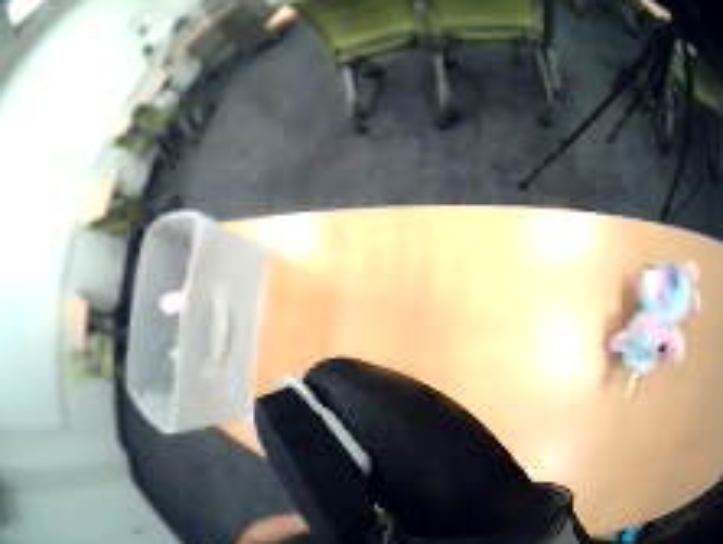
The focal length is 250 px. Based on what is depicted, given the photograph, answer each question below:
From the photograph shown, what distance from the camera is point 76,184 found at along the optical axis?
1.30 meters

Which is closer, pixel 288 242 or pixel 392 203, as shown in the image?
pixel 288 242

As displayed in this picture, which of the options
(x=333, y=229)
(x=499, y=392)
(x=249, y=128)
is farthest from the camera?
(x=249, y=128)

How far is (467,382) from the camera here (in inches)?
11.94

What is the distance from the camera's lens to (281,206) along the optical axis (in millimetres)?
1392

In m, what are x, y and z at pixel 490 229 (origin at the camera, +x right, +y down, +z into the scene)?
(0.170, -0.053, 0.319)

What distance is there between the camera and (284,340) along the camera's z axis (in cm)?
39.4

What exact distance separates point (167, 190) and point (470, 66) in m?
2.67

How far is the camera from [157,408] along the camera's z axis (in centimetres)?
30.1

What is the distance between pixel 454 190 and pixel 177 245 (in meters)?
1.07

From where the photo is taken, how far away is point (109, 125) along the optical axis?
1.49m

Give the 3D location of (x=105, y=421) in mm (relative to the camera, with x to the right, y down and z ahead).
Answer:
(-2496, 1665, 1492)

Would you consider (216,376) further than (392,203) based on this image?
No

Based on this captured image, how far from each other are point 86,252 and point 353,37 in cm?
280.9

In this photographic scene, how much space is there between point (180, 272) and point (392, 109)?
1360mm

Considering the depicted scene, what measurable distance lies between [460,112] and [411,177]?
45.1 cm

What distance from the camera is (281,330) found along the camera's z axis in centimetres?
39.8

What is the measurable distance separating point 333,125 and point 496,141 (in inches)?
36.14

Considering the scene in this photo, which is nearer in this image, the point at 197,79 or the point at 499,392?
the point at 499,392

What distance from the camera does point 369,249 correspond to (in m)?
0.37

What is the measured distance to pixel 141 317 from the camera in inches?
14.12

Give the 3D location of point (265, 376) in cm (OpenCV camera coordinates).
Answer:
(-15.7, 18.2, 39.3)

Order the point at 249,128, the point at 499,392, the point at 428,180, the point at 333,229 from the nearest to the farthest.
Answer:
the point at 499,392 → the point at 333,229 → the point at 428,180 → the point at 249,128
